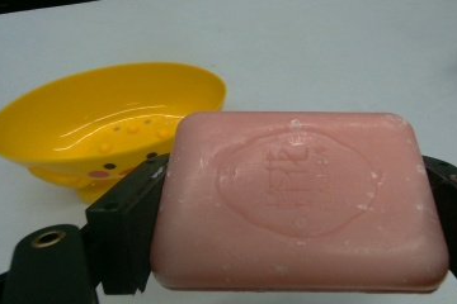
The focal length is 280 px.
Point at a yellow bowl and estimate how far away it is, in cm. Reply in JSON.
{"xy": [93, 123], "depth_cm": 18.1}
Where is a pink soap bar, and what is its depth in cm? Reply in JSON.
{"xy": [298, 208], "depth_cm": 7.1}
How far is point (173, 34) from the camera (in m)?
0.30
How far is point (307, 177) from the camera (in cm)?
7.5
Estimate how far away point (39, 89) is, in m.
0.16
